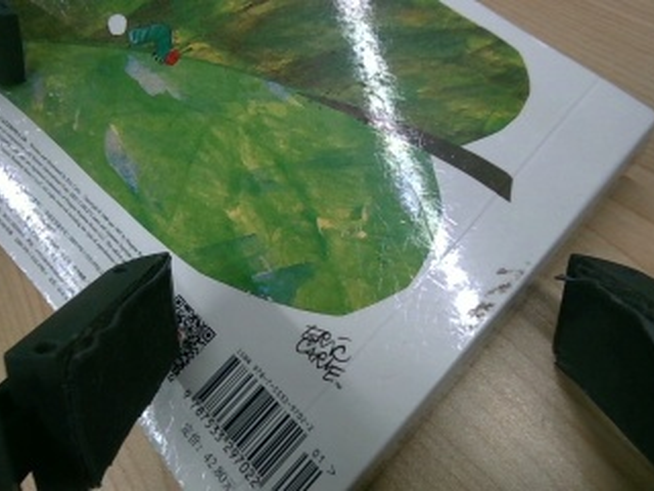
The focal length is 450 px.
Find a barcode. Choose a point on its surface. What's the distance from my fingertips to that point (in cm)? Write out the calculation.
Where the fingertips would meet: pixel (362, 271), depth ≈ 11.2 cm
Barcode: pixel (234, 397), depth ≈ 8.2 cm
Forward = object depth - fingertip depth = 8.2 - 11.2 = -3.0 cm
Right of the fingertips ≈ -2.6 cm
Down from the fingertips ≈ 2.2 cm
Total distance = √(forward² + right² + down²) = √((-3.0)² + (-2.6)² + 2.2²) = 4.5 cm
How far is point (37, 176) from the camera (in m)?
0.106
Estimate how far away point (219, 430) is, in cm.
8.1
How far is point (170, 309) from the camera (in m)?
0.081
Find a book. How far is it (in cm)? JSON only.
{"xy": [360, 152], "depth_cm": 9.5}
